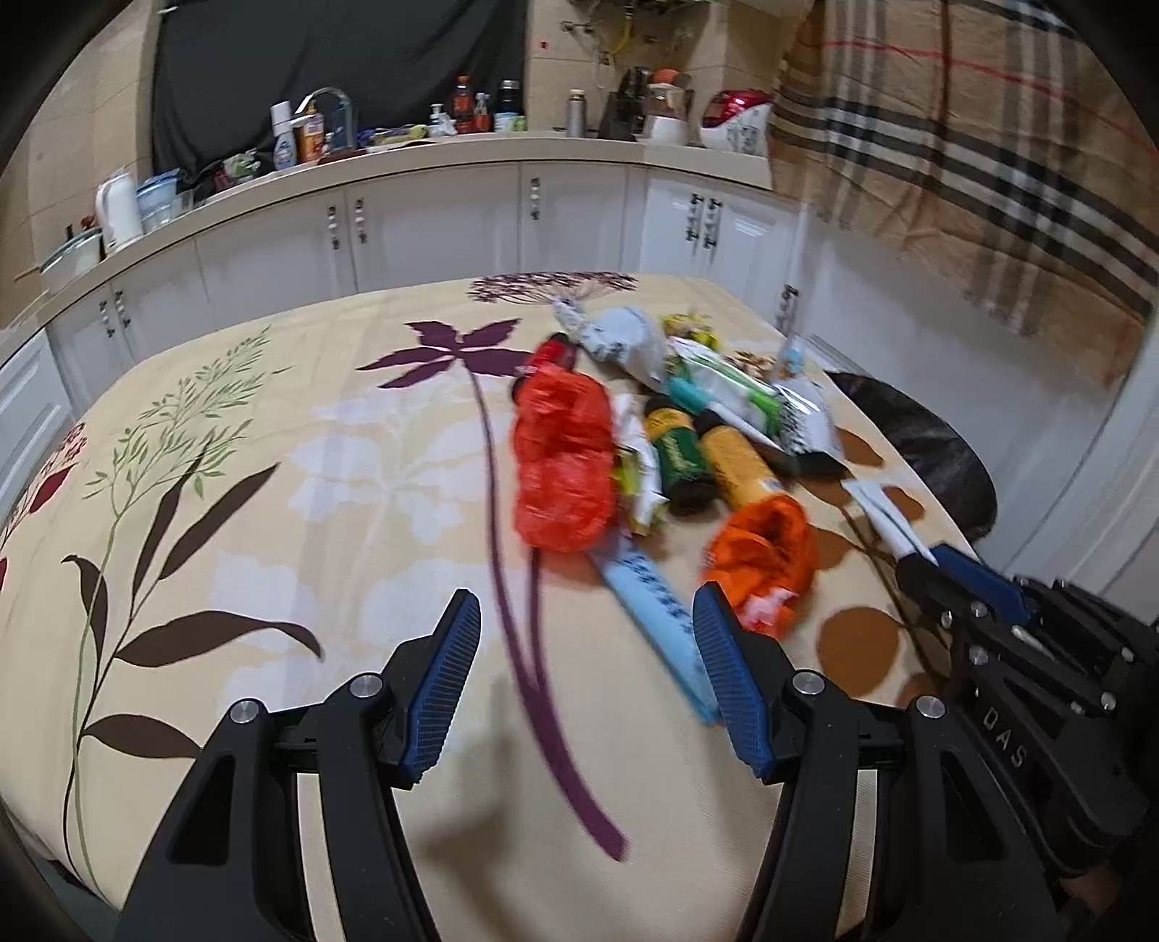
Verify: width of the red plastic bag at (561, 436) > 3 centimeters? Yep
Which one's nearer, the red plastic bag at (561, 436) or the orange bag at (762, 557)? orange bag
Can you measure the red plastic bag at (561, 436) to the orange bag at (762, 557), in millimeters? 88
